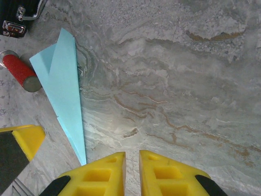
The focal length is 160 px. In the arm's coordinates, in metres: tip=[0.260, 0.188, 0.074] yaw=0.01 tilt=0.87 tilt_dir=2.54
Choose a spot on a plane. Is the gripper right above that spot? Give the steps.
Plane: pixel (65, 89)
Where the gripper would land: (181, 138)
Offset right in the image ≈ -0.186 m
Offset up in the image ≈ 0.052 m
Image right, in the arm's axes = (cos(yaw), sin(yaw)) = (cos(0.01), sin(0.01)) = (1.000, 0.010)
Image up, in the arm's axes = (-sin(yaw), cos(yaw)) = (-0.010, 1.000)
Move = offset right × image right + offset up × image up = -0.186 × (1.000, 0.010) + 0.052 × (-0.010, 1.000) = (-0.187, 0.050) m
Goal = tip + move = (0.260, 0.188) + (-0.187, 0.050) = (0.073, 0.238) m
Distance to move = √((-0.187)² + 0.050²) = 0.194 m
Lined up (within 0.02 m)? 0.194 ≥ 0.02, so no
